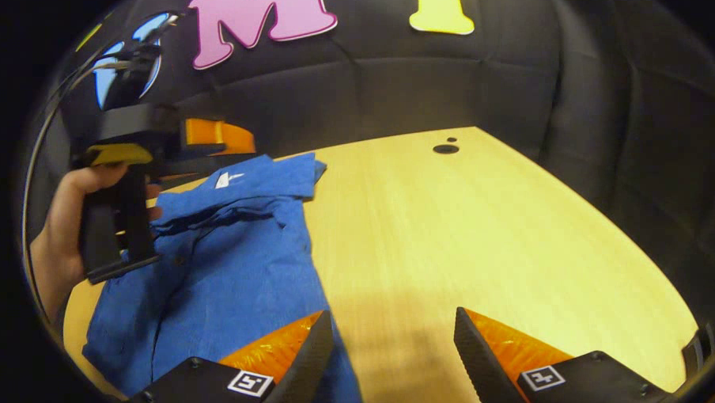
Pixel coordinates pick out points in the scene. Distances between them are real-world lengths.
Q: how far is it pixel (409, 204) to pixel (339, 235)
A: about 110 millimetres
Q: What's the camera's distance to pixel (409, 204)?
A: about 351 millimetres
Q: Say how far pixel (441, 208) is from pixel (198, 201).
A: about 481 millimetres
